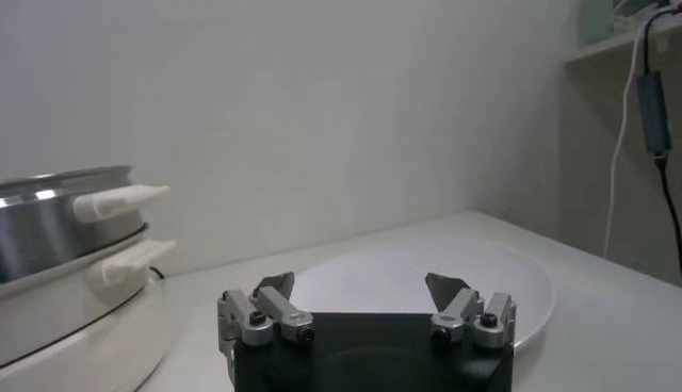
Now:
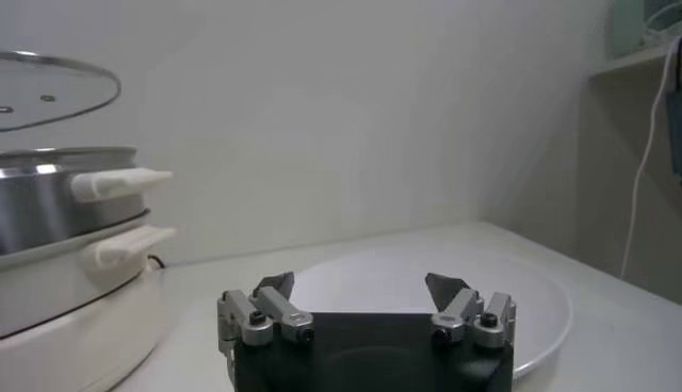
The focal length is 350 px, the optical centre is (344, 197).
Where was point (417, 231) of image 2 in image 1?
[409, 225]
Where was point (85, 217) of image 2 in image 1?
[88, 237]
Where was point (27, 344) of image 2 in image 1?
[43, 363]
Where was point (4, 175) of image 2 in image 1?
[6, 203]
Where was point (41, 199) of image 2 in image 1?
[43, 224]
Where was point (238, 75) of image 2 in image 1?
[223, 84]
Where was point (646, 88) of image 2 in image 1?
[618, 72]
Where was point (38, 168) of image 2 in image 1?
[38, 194]
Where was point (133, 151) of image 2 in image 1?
[129, 168]
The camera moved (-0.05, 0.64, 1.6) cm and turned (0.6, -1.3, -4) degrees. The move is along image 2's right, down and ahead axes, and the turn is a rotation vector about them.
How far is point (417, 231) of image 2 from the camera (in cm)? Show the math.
In image 1: (409, 225)
Lens distortion: small
Without the rotation = (409, 225) rotated by (-0.6, 1.3, 4) degrees = (415, 234)
Disparity in y = 234 − 231 = 3 px, too small to triangulate
Depth by eye ≈ 72.4 cm
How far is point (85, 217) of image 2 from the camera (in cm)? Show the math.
In image 1: (88, 237)
Lens distortion: small
Without the rotation = (88, 237) rotated by (-0.6, 1.3, 4) degrees = (98, 223)
Disparity in x = 98 − 85 = 13 px
Pixels from centre = 98 − 344 = -246 px
Depth = (focal length × move right − pixels from centre × move ahead) ÷ disparity = (350 × (-0.05) − (-246) × 1.6) ÷ 13 = (-17.5 − (-393.6)) ÷ 13 = 376.1 ÷ 13 = 28.9 cm
